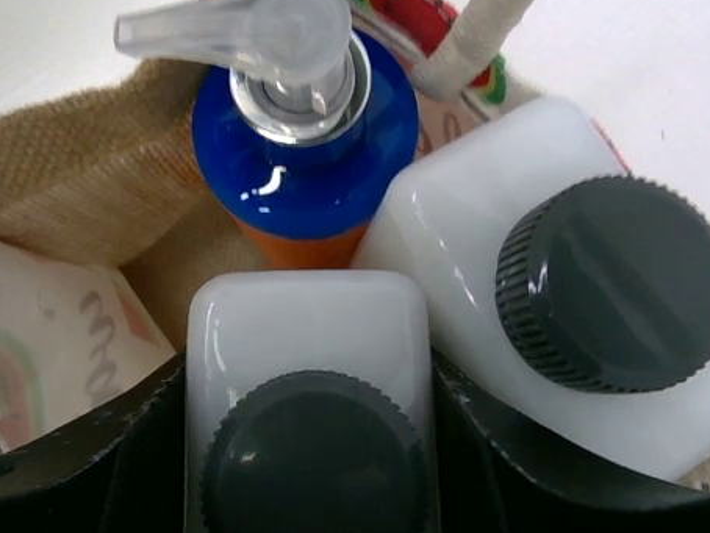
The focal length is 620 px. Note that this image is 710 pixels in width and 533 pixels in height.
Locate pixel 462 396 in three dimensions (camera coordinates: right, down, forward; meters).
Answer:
(0.019, 0.023, 0.108)

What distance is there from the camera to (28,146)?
131 mm

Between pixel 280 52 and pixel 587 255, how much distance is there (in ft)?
0.191

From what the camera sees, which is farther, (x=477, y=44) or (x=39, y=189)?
(x=39, y=189)

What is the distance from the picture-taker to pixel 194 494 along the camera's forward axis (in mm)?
107

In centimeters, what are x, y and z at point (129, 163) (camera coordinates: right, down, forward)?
(-5.8, -2.7, 15.5)

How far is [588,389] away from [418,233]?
0.039 meters

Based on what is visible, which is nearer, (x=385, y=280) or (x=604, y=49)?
(x=385, y=280)

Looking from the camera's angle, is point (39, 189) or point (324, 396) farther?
point (39, 189)

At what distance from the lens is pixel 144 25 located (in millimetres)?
99

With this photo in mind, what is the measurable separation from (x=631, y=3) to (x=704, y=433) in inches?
9.77

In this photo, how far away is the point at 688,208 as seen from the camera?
10.1cm

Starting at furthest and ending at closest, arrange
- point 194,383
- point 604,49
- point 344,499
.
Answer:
point 604,49 > point 194,383 > point 344,499

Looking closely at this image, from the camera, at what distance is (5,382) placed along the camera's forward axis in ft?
0.483

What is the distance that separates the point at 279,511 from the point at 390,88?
0.097m

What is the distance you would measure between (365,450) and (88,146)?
0.098m

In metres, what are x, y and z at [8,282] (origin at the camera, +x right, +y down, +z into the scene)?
(-0.092, 0.004, 0.157)

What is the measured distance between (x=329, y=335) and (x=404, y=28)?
7.8cm

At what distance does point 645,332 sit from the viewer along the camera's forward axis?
0.313ft

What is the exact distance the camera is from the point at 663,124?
0.941ft

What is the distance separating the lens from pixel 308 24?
99mm

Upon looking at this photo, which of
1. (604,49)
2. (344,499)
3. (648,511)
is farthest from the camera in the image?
(604,49)

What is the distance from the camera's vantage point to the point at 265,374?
0.109m
